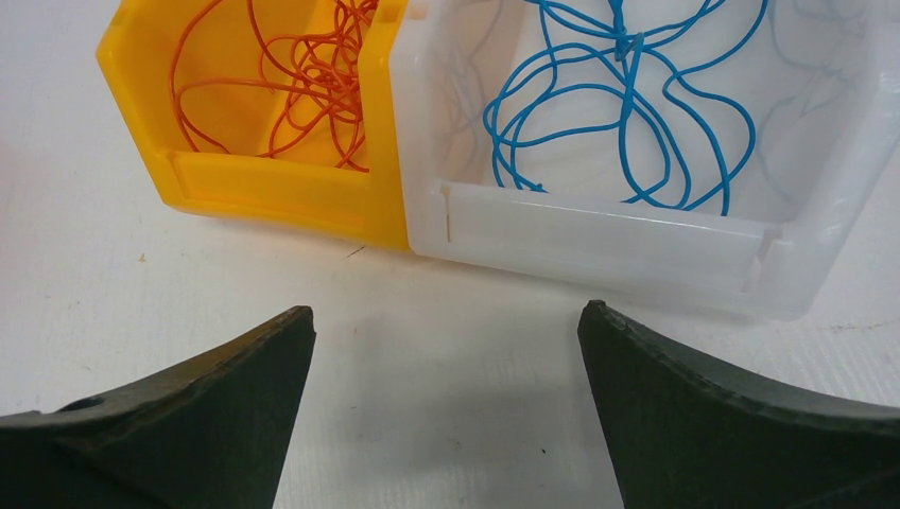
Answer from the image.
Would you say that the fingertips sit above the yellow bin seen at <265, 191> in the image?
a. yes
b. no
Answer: b
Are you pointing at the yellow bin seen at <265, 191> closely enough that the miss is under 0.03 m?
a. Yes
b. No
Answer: b
